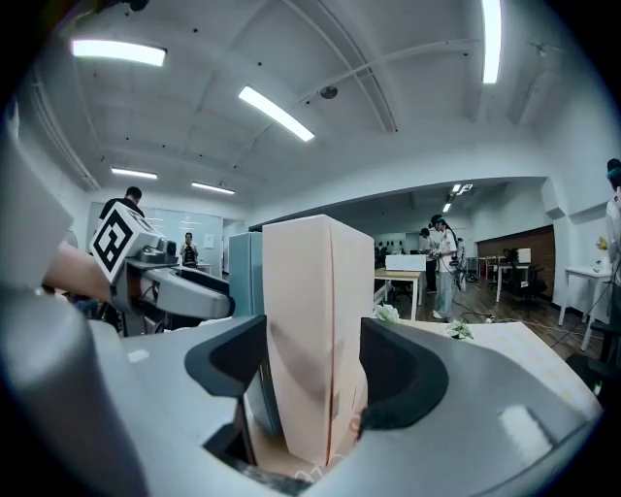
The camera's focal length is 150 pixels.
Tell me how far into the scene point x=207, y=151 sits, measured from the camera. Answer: 2.956 metres
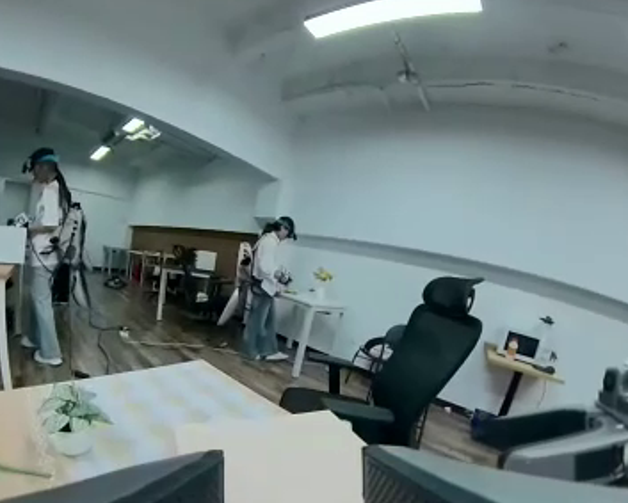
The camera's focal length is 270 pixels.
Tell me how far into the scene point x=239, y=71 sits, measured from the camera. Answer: 2.752 metres
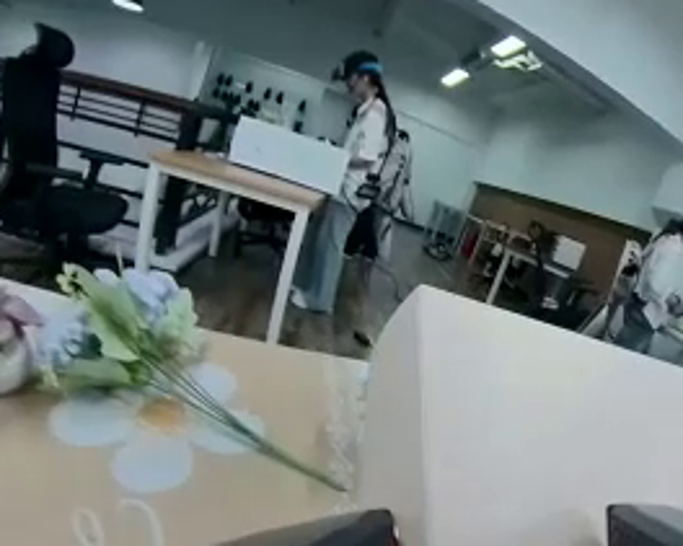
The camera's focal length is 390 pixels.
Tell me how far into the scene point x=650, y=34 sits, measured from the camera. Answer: 1.938 metres
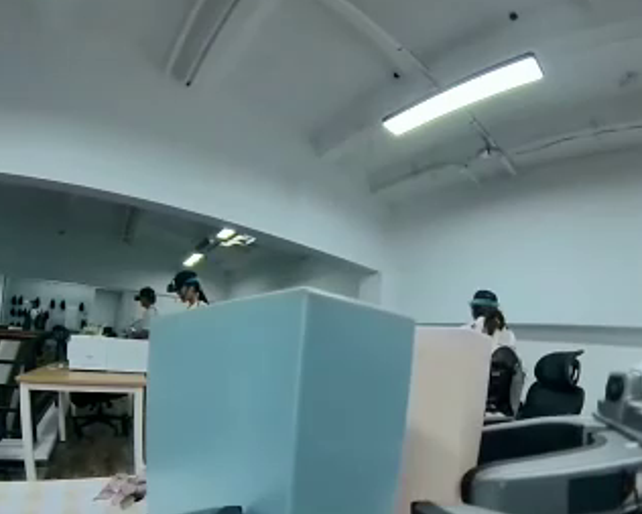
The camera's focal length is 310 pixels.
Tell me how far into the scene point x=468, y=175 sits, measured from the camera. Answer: 3.051 metres
